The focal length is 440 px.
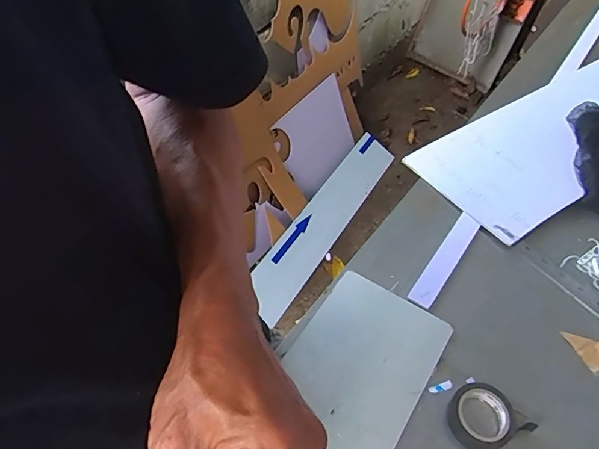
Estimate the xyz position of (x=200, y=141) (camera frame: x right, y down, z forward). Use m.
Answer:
(-0.074, -0.063, 0.336)

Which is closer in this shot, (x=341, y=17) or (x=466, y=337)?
(x=466, y=337)

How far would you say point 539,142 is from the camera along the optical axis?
670 millimetres

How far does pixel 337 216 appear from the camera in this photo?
1.56m

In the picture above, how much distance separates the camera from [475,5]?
1.58m

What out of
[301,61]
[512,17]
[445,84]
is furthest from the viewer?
[445,84]

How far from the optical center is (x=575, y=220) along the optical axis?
1.925 ft

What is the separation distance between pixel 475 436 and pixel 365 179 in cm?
131.5

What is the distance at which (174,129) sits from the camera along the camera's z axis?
33.3 cm

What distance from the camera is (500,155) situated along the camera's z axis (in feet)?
2.16

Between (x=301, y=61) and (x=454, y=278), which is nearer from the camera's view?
(x=454, y=278)

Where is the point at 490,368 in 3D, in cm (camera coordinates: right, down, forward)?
(20.3, 15.2, 45.9)

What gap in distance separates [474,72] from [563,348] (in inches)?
71.70

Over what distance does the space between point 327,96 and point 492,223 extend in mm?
1121

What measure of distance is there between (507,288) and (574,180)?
21.5 cm

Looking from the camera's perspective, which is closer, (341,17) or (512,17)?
(341,17)

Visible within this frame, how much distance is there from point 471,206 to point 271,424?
0.48 m

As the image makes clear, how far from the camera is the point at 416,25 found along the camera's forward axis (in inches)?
81.73

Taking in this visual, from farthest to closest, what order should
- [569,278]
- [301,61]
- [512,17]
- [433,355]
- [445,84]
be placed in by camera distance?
1. [445,84]
2. [512,17]
3. [301,61]
4. [569,278]
5. [433,355]

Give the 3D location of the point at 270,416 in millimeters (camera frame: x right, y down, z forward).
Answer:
(-13, 88, 204)

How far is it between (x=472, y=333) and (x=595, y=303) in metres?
0.16

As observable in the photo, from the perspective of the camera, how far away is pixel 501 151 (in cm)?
66.2

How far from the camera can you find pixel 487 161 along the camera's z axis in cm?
65.4
